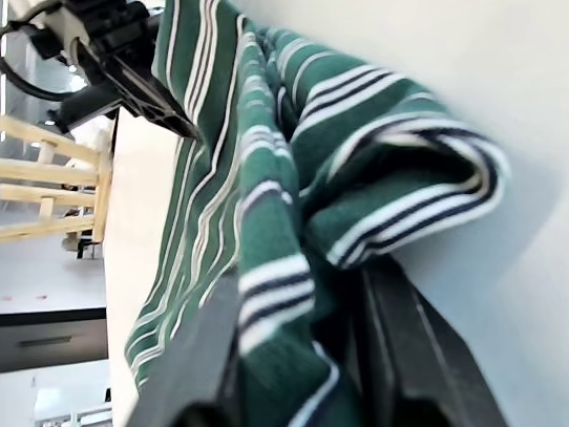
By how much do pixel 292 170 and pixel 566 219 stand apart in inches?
2.17

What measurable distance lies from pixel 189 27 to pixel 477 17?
132 millimetres

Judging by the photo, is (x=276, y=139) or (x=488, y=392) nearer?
(x=488, y=392)

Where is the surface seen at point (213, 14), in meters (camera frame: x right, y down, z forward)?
(-0.032, -0.091, 0.155)

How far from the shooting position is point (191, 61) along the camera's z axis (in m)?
0.166

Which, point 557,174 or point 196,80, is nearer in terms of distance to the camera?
point 557,174

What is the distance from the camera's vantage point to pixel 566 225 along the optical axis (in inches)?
2.35

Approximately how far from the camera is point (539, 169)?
0.064m

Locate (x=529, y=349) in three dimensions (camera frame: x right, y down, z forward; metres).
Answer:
(0.050, 0.028, 0.062)

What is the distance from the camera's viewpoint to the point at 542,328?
0.060 m

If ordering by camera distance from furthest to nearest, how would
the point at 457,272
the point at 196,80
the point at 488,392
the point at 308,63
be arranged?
1. the point at 196,80
2. the point at 308,63
3. the point at 457,272
4. the point at 488,392

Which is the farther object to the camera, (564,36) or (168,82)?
(168,82)

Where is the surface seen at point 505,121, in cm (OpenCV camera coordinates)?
(4.7, -2.0, 6.9)

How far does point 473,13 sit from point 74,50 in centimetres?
25.3

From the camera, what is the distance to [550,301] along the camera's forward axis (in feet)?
0.197

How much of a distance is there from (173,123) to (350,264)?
0.583 ft

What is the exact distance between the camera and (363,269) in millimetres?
67

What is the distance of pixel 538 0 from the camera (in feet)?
0.226

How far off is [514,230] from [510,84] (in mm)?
32

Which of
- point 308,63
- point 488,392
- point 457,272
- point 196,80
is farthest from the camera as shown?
point 196,80

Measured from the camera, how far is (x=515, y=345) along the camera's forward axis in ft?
0.207

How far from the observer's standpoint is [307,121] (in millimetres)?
85

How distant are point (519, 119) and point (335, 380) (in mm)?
66
